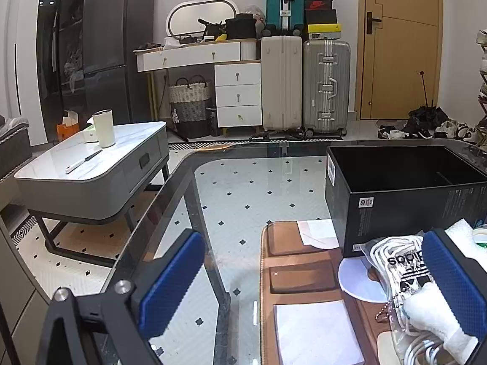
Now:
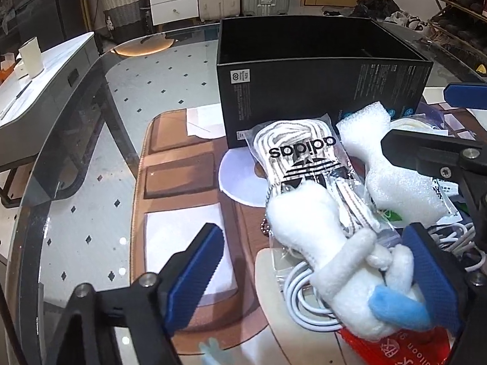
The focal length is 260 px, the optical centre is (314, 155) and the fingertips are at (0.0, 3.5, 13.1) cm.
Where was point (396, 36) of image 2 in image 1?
[467, 161]
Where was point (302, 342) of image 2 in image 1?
out of view
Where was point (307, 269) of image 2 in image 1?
[422, 342]
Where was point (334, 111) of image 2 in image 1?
[427, 228]
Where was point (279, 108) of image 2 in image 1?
[388, 227]
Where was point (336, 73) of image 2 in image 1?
[431, 198]
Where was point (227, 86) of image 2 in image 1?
[354, 209]
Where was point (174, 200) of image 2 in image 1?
[301, 296]
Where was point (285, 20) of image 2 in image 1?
[381, 151]
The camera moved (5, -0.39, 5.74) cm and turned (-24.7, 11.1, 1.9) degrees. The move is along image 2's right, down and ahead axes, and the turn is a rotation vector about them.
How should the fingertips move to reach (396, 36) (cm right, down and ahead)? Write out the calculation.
In image 1: (467, 161)
Lens distortion: too large to triangulate
Estimated depth ≈ 23.6 cm
Right of the camera ≈ 8.4 cm
Down from the camera ≈ -12.1 cm
Offset = (right, down, depth) − fingertips = (8.4, -12.1, 23.6) − (0.0, 3.5, 13.1) = (8.4, -15.6, 10.5) cm
Would the fingertips close on that exact spot? no
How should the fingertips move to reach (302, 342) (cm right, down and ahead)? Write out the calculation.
In image 1: out of view, so can't triangulate
Estimated depth ≈ 11.1 cm
Right of the camera ≈ -0.7 cm
Down from the camera ≈ 9.9 cm
Offset = (right, down, depth) − fingertips = (-0.7, 9.9, 11.1) − (0.0, 3.5, 13.1) = (-0.7, 6.4, -2.0) cm
Would the fingertips close on that exact spot? no
